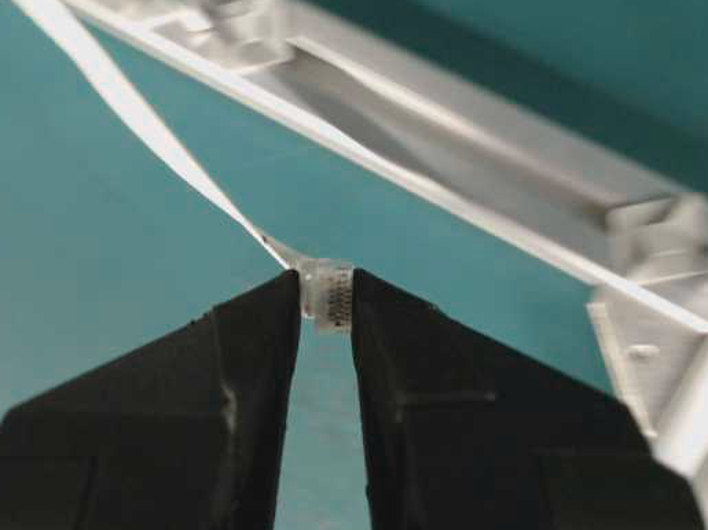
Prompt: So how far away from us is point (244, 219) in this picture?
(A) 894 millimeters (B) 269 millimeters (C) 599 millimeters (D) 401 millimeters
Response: (B) 269 millimeters

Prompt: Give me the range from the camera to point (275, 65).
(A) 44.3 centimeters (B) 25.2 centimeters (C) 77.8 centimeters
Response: (B) 25.2 centimeters

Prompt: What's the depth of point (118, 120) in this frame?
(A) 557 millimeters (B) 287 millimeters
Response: (B) 287 millimeters

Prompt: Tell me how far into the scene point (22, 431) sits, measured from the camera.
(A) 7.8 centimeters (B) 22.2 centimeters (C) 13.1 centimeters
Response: (A) 7.8 centimeters

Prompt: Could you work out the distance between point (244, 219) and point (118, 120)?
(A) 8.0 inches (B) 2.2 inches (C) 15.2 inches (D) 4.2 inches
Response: (B) 2.2 inches

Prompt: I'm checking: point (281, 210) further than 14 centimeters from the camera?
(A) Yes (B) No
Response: (A) Yes

